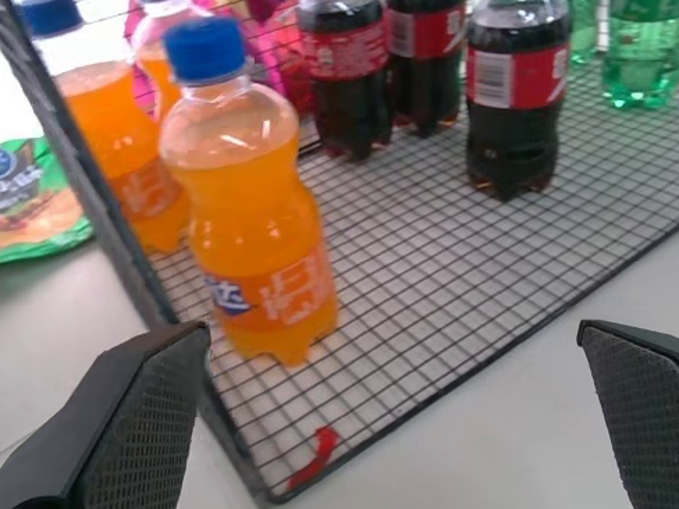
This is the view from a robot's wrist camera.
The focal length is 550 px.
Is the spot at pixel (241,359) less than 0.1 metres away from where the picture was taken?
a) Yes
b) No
b
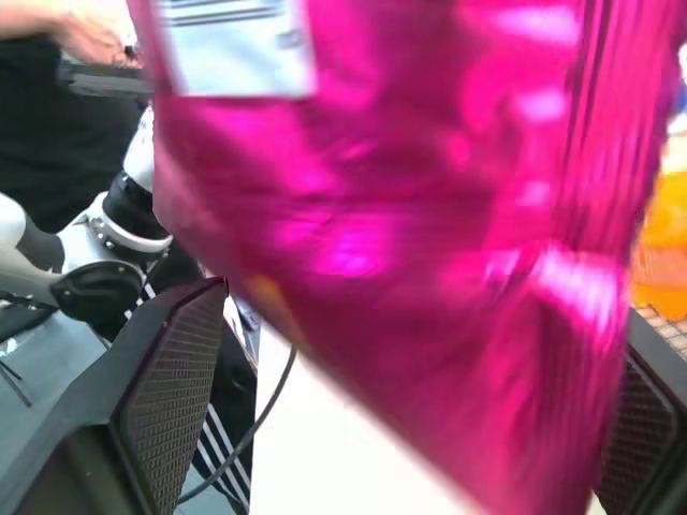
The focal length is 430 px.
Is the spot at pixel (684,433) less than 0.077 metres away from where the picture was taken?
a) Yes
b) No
a
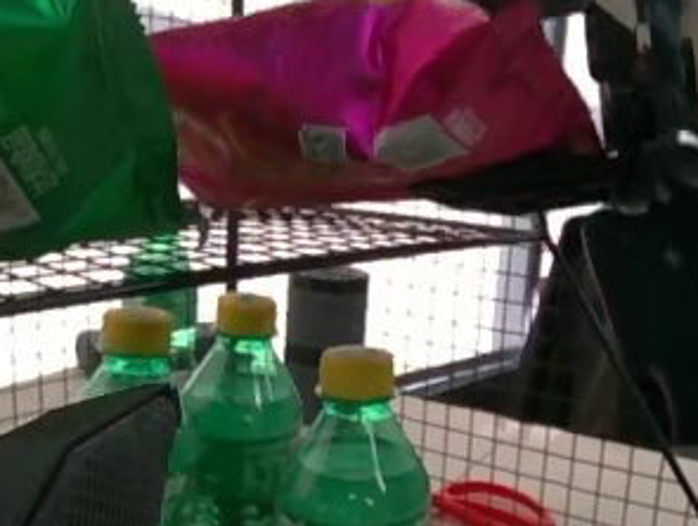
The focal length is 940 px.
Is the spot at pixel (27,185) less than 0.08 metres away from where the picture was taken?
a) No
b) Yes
a
